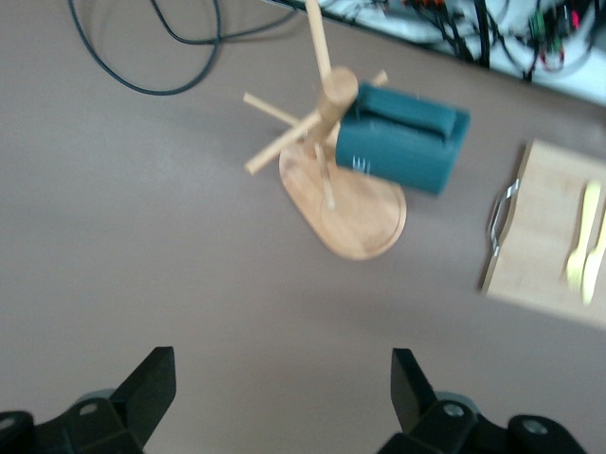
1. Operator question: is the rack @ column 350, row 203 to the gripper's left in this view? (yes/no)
no
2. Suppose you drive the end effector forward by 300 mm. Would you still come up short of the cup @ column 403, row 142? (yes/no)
no
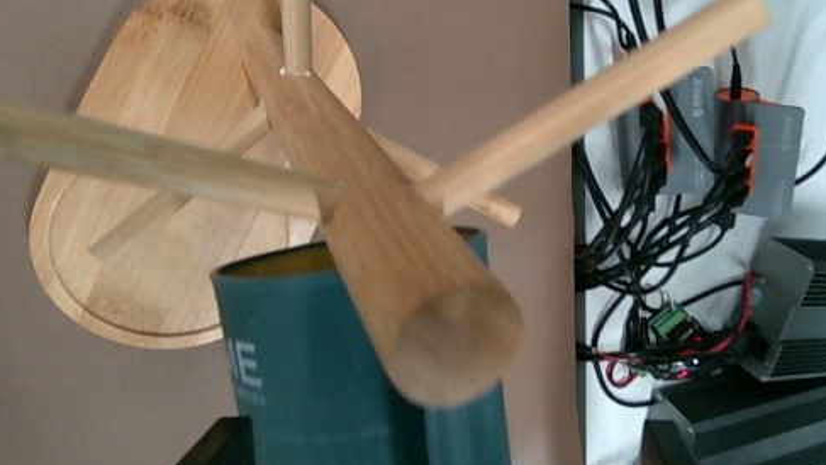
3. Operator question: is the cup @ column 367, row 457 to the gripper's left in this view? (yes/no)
yes
